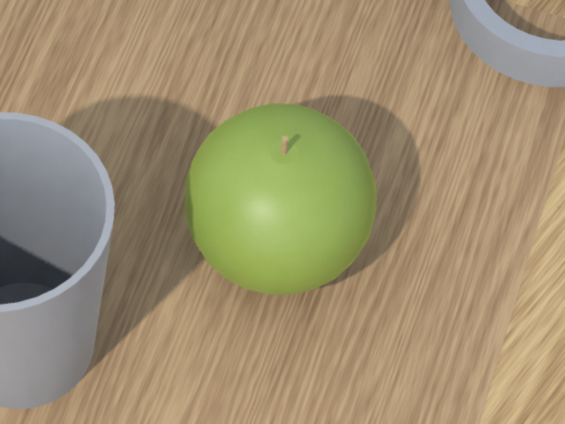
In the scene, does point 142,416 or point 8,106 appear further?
point 8,106

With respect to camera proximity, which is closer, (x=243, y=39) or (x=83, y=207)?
(x=83, y=207)

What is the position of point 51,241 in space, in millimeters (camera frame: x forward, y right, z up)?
(779, -95, -12)

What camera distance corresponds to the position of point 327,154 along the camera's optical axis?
766mm

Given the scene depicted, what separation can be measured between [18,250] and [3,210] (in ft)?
0.092

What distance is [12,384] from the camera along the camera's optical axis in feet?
2.473

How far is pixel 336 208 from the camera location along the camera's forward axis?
2.502 ft

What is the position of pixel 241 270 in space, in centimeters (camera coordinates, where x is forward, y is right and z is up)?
(77.2, -1.7, -2.4)

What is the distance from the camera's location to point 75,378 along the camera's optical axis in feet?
2.561

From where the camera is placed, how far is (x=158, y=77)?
34.18 inches

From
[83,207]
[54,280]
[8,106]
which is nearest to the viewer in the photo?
[83,207]

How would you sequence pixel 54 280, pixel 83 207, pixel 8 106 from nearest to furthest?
pixel 83 207, pixel 54 280, pixel 8 106

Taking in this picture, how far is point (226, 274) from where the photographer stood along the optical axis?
78.2cm

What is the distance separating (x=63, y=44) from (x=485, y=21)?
194mm

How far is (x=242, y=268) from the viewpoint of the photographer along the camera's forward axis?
0.771 metres

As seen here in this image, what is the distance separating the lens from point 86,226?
0.749m

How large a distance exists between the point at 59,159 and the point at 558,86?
25.9 cm

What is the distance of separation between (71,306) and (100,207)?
0.137 ft

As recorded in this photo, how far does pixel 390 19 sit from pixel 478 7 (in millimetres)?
46

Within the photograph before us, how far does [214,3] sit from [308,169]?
0.158 m

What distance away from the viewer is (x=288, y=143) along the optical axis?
765 millimetres

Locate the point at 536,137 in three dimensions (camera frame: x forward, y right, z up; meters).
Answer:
(0.860, 0.115, 0.034)
